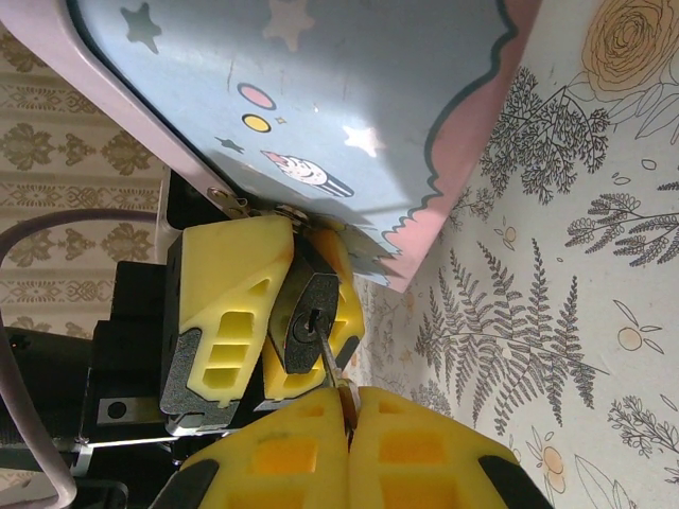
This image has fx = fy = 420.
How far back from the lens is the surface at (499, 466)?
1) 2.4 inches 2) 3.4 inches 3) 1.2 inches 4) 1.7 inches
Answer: 1)
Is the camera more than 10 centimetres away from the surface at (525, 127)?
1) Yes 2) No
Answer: 1)
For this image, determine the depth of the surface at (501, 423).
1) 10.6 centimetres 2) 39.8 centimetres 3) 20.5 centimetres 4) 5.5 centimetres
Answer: 3)
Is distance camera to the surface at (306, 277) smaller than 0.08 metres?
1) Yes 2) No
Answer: 2)
